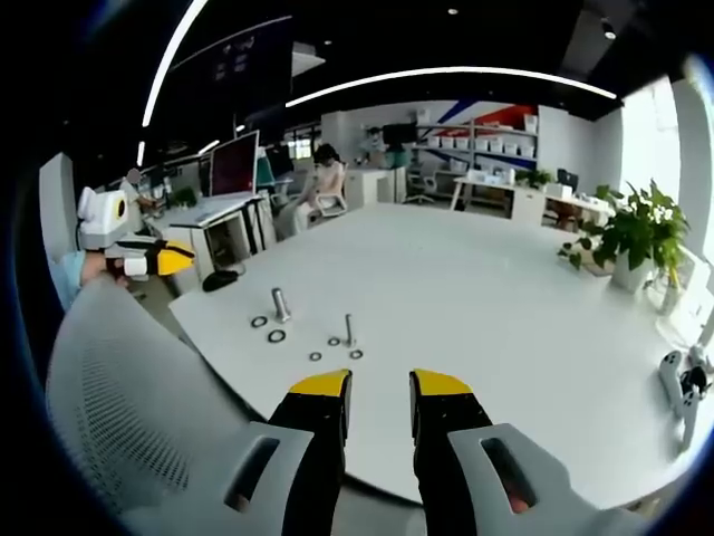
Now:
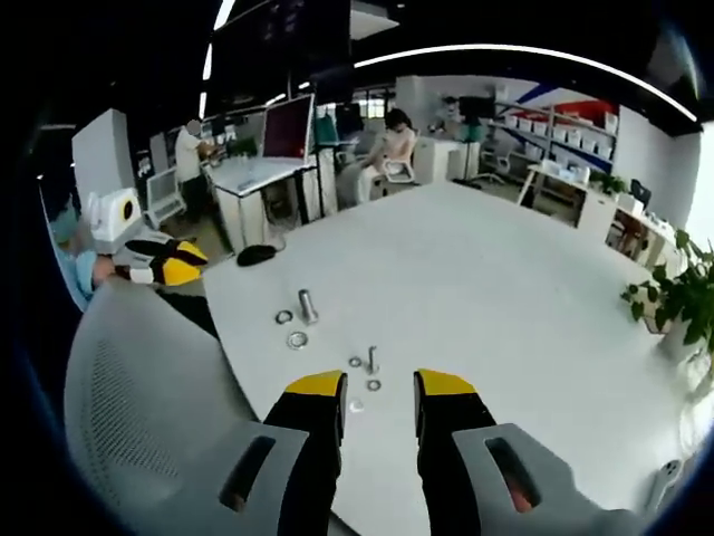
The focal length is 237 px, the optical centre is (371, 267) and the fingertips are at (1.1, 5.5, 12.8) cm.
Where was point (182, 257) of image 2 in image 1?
[174, 250]
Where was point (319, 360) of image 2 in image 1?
[300, 348]
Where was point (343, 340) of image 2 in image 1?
[318, 327]
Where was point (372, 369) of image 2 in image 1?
[350, 342]
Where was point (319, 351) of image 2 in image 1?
[298, 341]
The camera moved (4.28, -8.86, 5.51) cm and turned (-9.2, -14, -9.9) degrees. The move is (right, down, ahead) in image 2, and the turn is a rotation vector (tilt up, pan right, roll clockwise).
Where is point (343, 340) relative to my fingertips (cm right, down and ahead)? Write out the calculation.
Match in image 1: (318, 327)
Lens distortion: small
Corrected for the turn = (318, 327) rotated by (9.2, 14, 9.9) degrees = (371, 282)
Disparity in y = 282 - 340 = -58 px
Pixels from centre = 282 - 267 = 15 px
Depth = (focal length * move down - pixels from centre * move ahead) / disparity = (237 * (-8.86) - 15 * 5.51) / (-58) = (-2099.82 - 82.65) / (-58) = -2182.47 / (-58) = 37.6 cm
Right of the camera ~ -4.7 cm
Down from the camera ~ 12.0 cm
From the fingertips = (right, down, depth) - fingertips = (-4.7, 12.0, 37.6) - (1.1, 5.5, 12.8) = (-5.8, 6.5, 24.8) cm
Would the fingertips close on that exact spot? no
